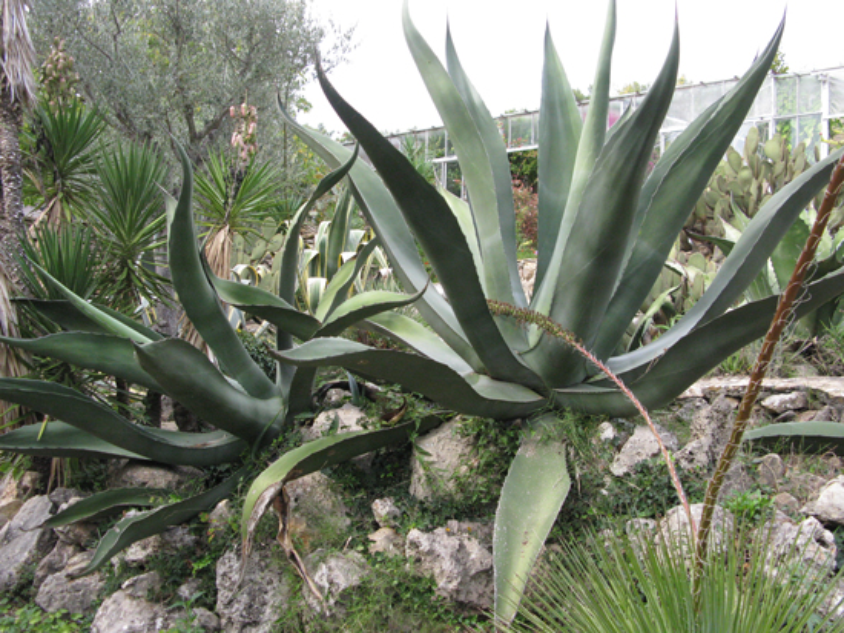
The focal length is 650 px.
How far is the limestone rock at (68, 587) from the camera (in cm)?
263.9
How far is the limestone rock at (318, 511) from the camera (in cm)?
251.0
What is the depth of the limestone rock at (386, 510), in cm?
243.0
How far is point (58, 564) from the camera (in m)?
2.826
